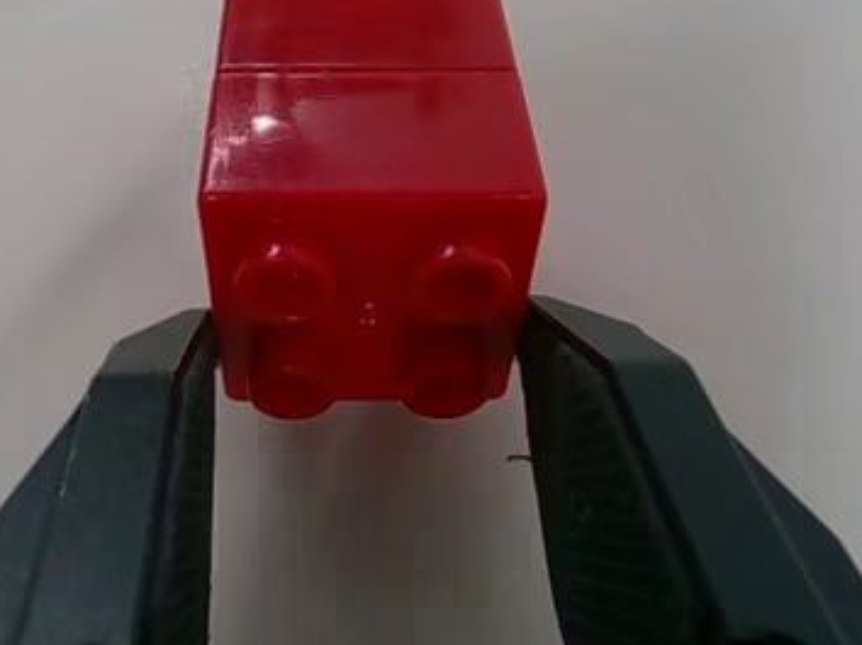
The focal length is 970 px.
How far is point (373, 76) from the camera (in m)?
0.101
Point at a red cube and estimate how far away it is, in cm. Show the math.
Location: (373, 191)
Endpoints: (200, 198), (546, 198)
Size in the image = 546 - 200 = 346 px
Actual size ≈ 3.2 cm
Depth = focal length * actual size / size in the image = 970 * 3.2 / 346 = 9.0 cm
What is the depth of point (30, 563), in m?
0.063
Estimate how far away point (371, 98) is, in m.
0.098
